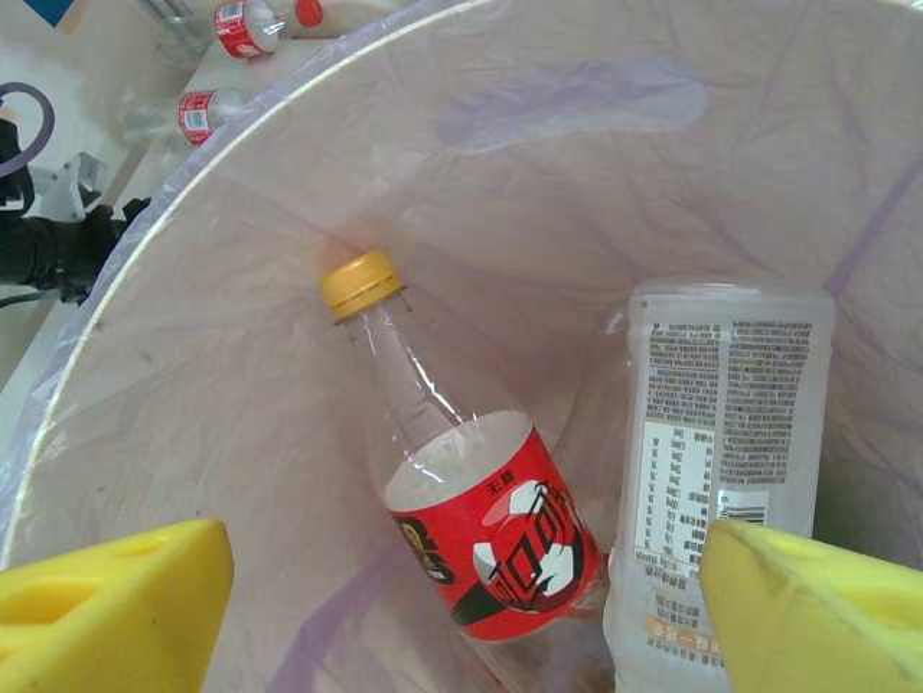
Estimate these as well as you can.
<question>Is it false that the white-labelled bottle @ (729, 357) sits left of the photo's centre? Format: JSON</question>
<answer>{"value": "yes"}</answer>
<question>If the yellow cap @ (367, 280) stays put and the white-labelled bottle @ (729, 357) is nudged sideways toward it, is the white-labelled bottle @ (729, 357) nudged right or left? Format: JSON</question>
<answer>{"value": "left"}</answer>
